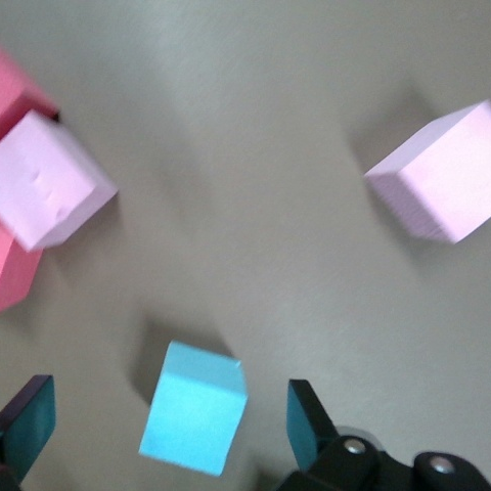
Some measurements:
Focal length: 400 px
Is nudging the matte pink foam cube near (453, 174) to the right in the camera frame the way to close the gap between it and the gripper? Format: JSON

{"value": "no"}

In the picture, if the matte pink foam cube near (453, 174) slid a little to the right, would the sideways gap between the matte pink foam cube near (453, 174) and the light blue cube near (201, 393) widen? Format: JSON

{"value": "yes"}

